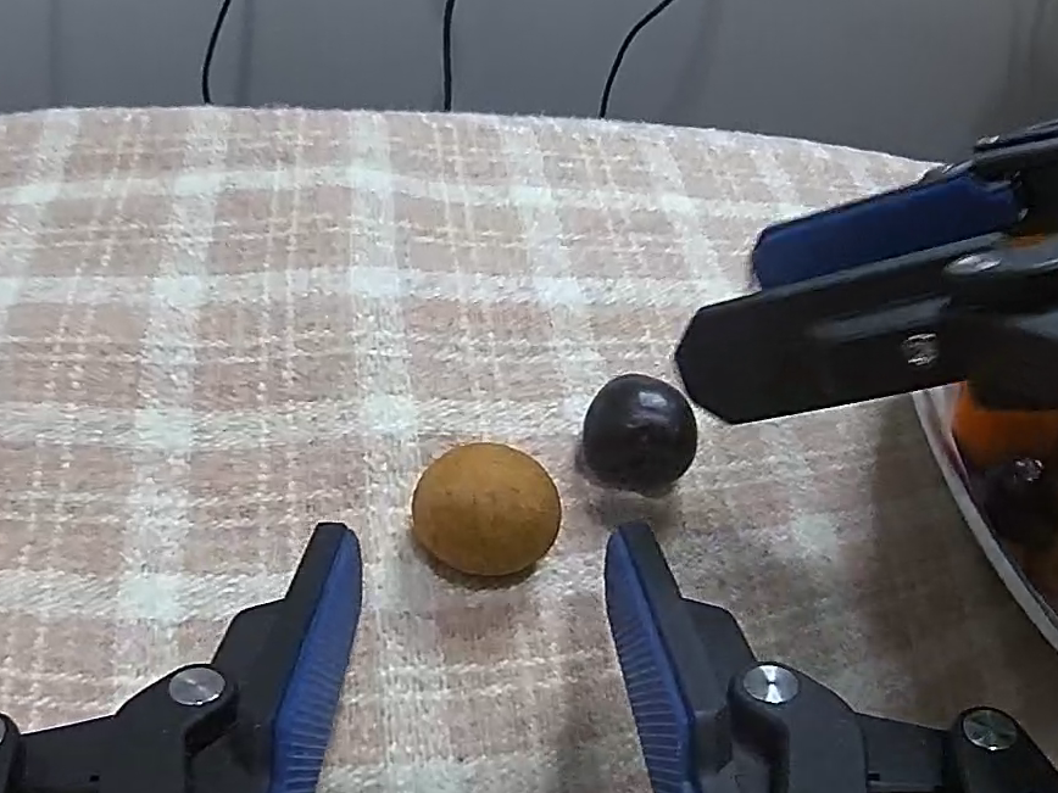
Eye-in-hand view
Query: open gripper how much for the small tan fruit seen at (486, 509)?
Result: 28 mm
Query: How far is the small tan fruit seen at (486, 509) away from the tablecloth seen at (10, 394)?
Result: 107 mm
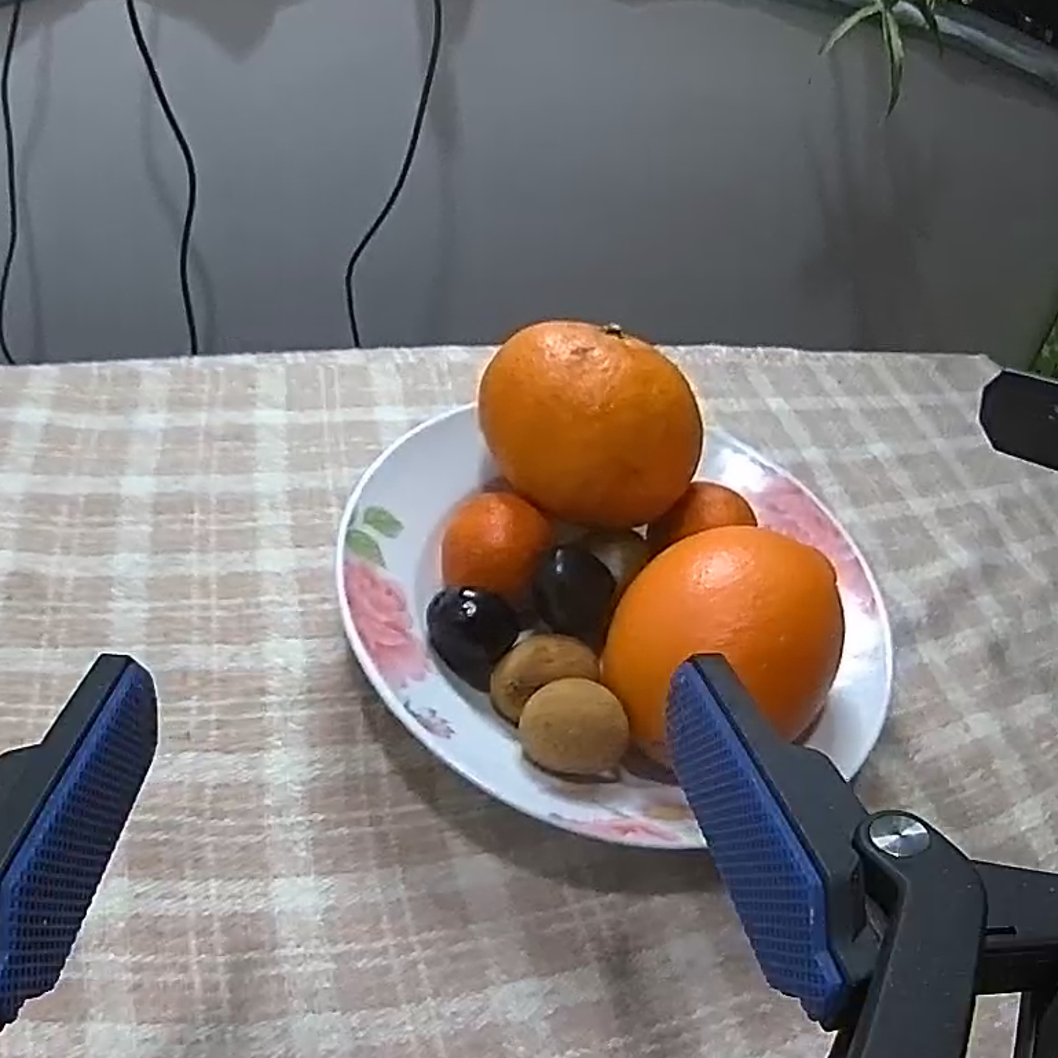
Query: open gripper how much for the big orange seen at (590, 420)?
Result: 72 mm
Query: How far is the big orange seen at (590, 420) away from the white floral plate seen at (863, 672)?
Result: 119 mm
